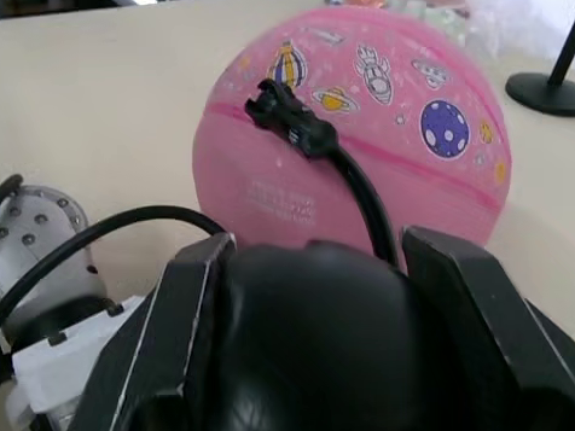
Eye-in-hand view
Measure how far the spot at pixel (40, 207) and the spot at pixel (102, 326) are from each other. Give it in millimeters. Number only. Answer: 91
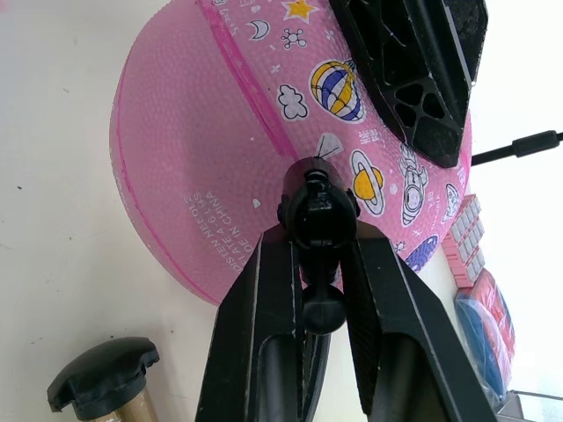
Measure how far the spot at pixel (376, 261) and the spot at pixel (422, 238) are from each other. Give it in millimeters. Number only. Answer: 68
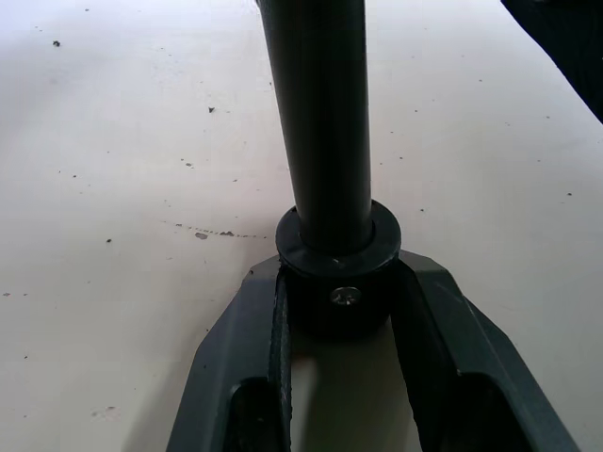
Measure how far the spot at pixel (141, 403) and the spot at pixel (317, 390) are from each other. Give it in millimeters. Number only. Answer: 41
